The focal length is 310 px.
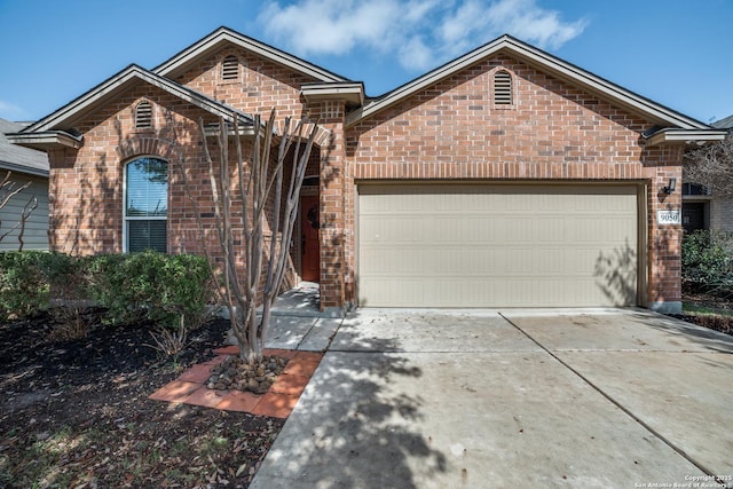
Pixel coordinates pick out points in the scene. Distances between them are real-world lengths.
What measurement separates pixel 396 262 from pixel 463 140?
2.61 metres

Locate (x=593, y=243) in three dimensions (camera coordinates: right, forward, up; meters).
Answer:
(4.36, 6.01, 0.02)

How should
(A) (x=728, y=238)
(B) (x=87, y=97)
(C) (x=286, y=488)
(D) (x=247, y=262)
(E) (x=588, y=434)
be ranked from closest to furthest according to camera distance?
(C) (x=286, y=488) < (E) (x=588, y=434) < (D) (x=247, y=262) < (B) (x=87, y=97) < (A) (x=728, y=238)

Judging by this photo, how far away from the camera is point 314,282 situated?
8.34 metres

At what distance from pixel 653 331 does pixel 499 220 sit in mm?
2822

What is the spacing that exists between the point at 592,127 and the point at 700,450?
17.9ft

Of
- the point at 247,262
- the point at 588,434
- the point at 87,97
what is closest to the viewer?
the point at 588,434

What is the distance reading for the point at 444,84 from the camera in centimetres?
585

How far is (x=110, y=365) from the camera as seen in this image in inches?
137

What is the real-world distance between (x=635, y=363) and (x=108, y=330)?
6.77 metres

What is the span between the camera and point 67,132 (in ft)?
18.8

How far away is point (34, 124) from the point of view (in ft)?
18.2

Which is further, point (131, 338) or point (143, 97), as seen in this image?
point (143, 97)

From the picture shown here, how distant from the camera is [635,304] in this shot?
6.08 m

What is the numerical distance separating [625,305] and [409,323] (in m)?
4.43

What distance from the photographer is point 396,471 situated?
1.97 m

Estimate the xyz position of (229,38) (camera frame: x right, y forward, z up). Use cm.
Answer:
(-265, 605, 399)

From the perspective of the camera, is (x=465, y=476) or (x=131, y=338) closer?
(x=465, y=476)

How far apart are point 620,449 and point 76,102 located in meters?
8.54

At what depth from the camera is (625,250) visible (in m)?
6.00

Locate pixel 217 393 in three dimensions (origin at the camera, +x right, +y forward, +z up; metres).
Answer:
(-1.38, 2.90, -1.38)

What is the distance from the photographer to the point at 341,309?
17.8 ft

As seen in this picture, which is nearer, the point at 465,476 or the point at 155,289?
the point at 465,476
